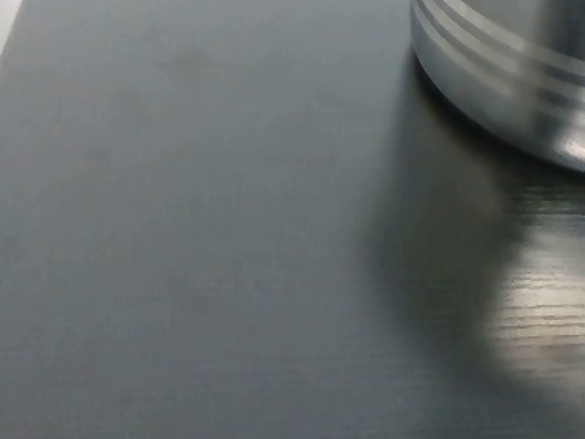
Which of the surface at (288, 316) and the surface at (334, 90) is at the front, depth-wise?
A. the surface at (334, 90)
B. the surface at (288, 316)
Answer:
B
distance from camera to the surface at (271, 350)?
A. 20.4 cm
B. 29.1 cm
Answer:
B
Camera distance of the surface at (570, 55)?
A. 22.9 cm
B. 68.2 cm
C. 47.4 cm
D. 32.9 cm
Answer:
D
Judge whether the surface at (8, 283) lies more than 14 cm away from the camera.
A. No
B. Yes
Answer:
B
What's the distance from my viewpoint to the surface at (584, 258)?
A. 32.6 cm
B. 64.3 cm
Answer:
A
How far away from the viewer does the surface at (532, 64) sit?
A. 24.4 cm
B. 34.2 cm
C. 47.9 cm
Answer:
B
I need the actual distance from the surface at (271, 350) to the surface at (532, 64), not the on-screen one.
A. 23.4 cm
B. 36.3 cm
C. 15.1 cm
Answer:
C
